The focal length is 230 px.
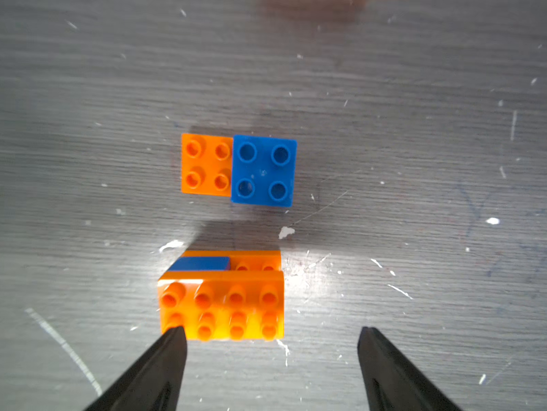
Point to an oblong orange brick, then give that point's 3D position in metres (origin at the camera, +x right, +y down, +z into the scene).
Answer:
(222, 306), at (-0.027, 0.049, 0.120)

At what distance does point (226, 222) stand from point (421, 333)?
0.155m

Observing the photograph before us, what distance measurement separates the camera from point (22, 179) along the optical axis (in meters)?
0.147

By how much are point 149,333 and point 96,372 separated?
5.1 centimetres

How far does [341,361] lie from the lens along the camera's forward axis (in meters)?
0.165

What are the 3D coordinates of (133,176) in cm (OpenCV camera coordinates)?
(-8.7, -1.7, 14.5)

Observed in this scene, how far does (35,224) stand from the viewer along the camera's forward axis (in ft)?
0.498

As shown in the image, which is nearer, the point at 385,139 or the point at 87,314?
the point at 385,139

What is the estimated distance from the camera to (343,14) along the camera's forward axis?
12.8 cm

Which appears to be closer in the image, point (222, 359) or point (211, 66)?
point (211, 66)

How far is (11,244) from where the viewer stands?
0.154 metres

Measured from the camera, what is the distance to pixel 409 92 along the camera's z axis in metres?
0.135

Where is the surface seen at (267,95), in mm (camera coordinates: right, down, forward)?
(-4, -60, 136)

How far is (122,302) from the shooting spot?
160 millimetres

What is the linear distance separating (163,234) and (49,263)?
0.080m

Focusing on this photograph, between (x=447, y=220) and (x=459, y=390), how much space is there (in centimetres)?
12.5

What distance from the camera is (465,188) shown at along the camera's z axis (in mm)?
143

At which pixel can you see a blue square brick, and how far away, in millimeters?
(264, 171), 114 millimeters

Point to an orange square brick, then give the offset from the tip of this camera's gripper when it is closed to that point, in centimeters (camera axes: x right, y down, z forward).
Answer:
(206, 165), offset (-4.1, -7.2, 3.6)

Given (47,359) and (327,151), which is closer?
(327,151)
